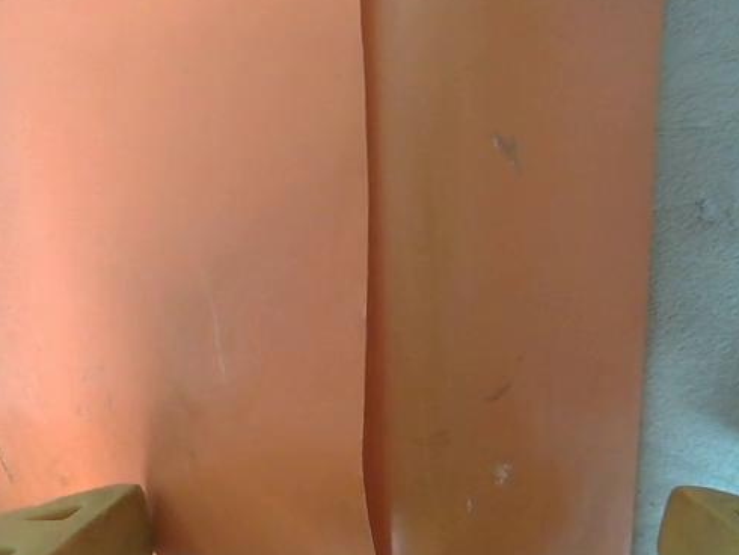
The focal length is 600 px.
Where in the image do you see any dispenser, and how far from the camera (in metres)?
The camera can't see the dispenser from here.
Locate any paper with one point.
(512,243)
